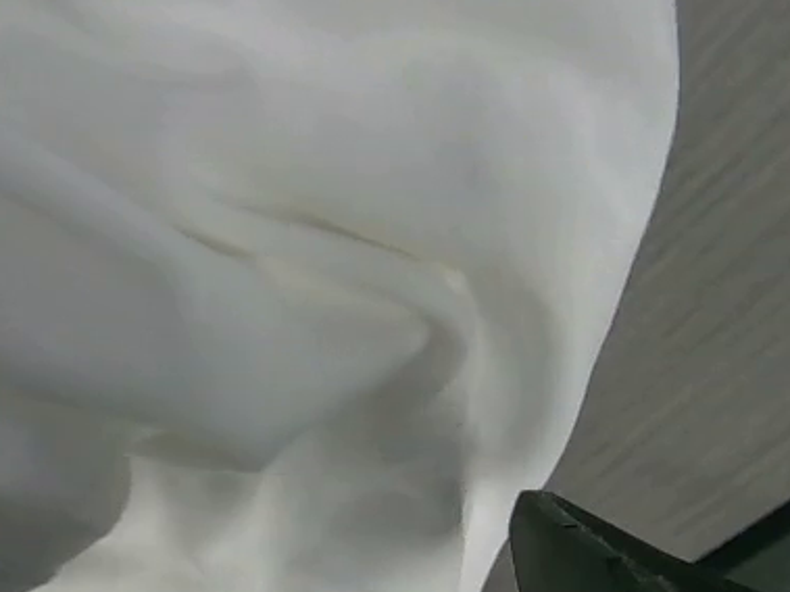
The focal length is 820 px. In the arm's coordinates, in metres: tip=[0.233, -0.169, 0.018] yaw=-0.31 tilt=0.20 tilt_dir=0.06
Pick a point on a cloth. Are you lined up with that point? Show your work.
Cloth: at (138, 259)
Going straight down, the gripper lands at: (273, 494)
Error right in the picture: about -0.017 m
Error up in the picture: about 0.056 m
Picture right, in the arm's axes = (cos(yaw), sin(yaw)) = (cos(-0.31), sin(-0.31)) = (0.952, -0.305)
Picture up, in the arm's axes = (-sin(yaw), cos(yaw)) = (0.305, 0.952)
Move = error right * picture right + error up * picture up = -0.017 * (0.952, -0.305) + 0.056 * (0.305, 0.952) = (0.001, 0.058) m
Target = tip + move = (0.233, -0.169) + (0.001, 0.058) = (0.234, -0.111) m
Length of the move = sqrt(0.001^2 + 0.058^2) = 0.058 m
Lined up (within 0.02 m)? 0.058 >= 0.02, so no
